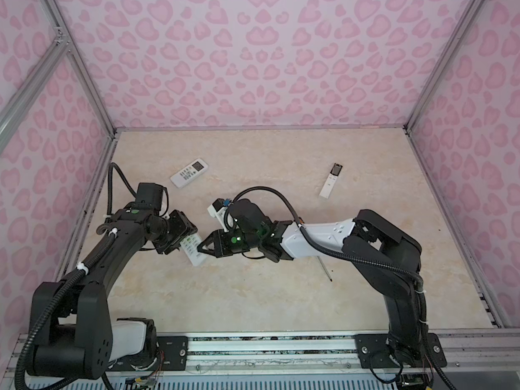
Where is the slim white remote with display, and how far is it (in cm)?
(332, 177), 105.9 cm
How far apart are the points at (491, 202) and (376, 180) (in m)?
0.32
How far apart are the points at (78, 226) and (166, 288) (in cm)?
38.7
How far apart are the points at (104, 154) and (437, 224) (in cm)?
118.3
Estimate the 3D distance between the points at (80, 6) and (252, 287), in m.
0.93
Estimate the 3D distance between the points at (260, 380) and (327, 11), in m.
0.99
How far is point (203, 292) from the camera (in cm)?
84.2
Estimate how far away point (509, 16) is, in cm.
81.5
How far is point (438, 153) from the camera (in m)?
1.12
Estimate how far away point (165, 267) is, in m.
0.88
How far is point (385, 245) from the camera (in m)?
0.54
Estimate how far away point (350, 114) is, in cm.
123.1
